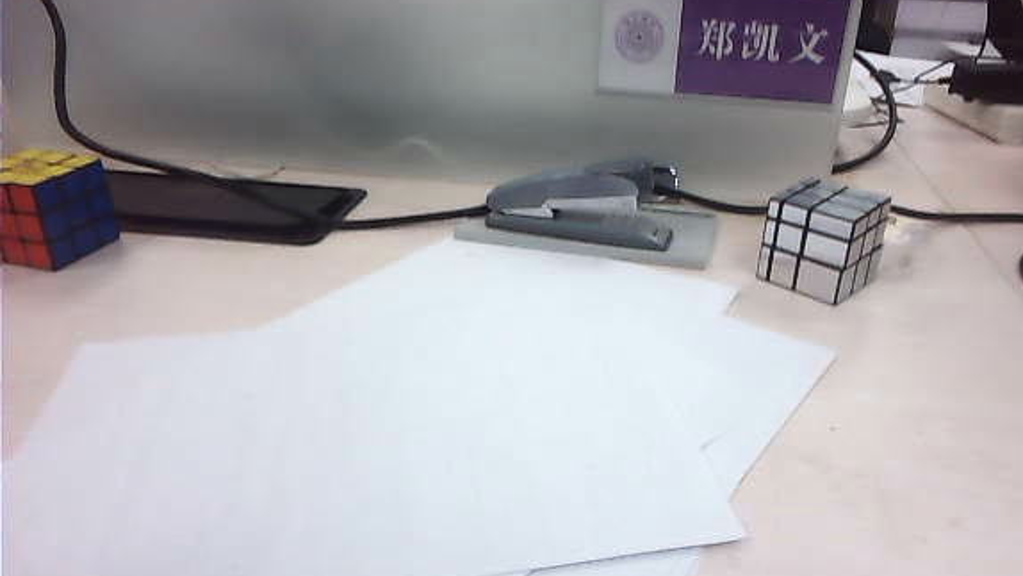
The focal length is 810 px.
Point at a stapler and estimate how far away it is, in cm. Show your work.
Pixel: (592, 204)
Edge pixels: (491, 191), (642, 204)
Apparent span = sqrt((642 - 491)^2 + (204 - 191)^2) = 152 px
Actual span ≈ 11.1 cm
Distance = focal length * actual span / apparent span = 810 * 11.1 / 152 = 59.2 cm
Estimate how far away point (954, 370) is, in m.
0.446
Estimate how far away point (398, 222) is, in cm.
60.0
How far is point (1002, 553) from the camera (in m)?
0.325
